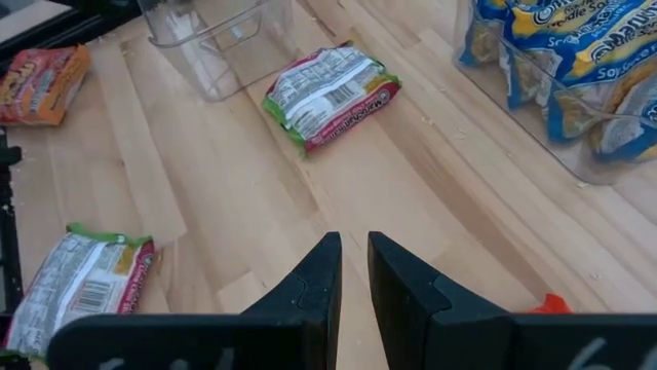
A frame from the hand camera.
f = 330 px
**Does the blue-and-yellow Maruchan packet at column 610, row 62 lie on the left-hand or right-hand side of the gripper? Answer in a sentence.**
I'd say right.

**Looking at the wrist camera feed, what's the up/down separation between the blue-and-yellow Maruchan packet at column 610, row 62 and the gripper's pointing line? Answer in a sentence.**
Move 5.7 cm up.

**How far forward is the blue-and-yellow Maruchan packet at column 610, row 62, measured from the fingertips along where the gripper points? Tell me briefly.**
About 22.4 cm, forward only.

